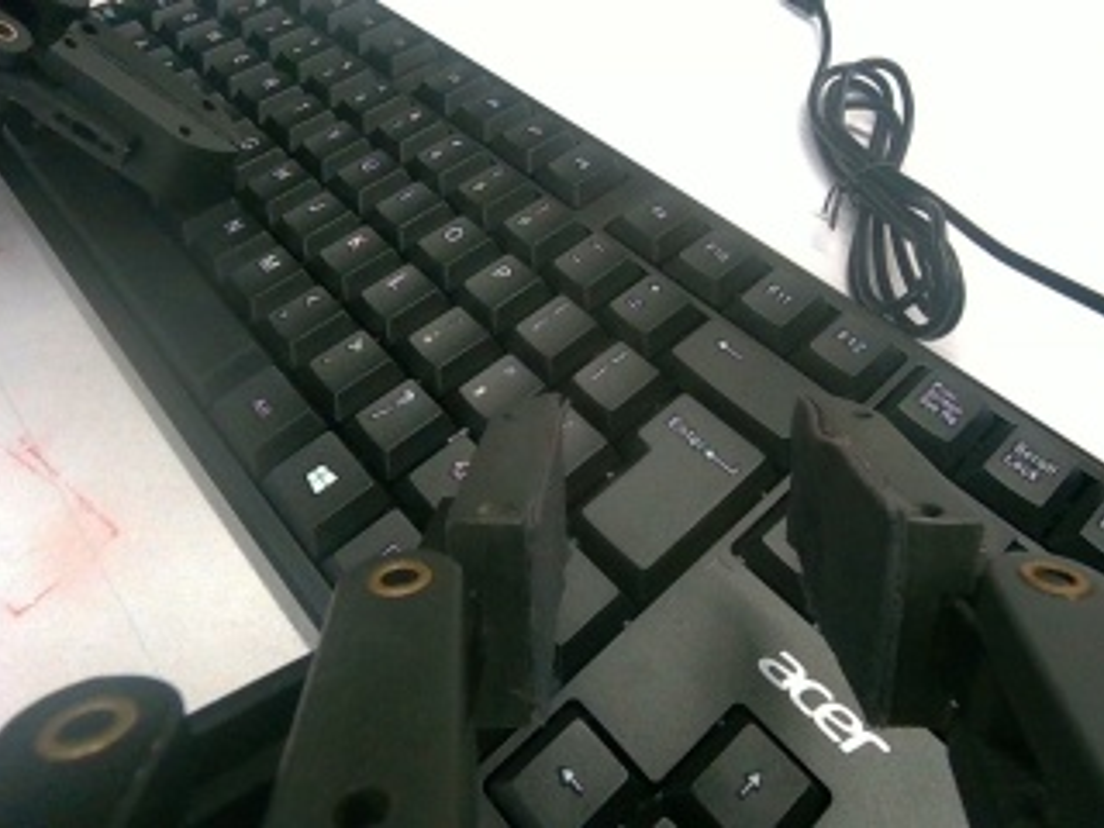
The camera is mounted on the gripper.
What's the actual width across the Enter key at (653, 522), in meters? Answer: Approximately 0.020 meters.
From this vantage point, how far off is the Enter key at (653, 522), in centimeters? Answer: Depth: 13.5 centimeters.
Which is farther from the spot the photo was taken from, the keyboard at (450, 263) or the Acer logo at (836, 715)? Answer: My answer is the keyboard.
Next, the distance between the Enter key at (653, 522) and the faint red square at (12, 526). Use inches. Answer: I'd say 5.5 inches.
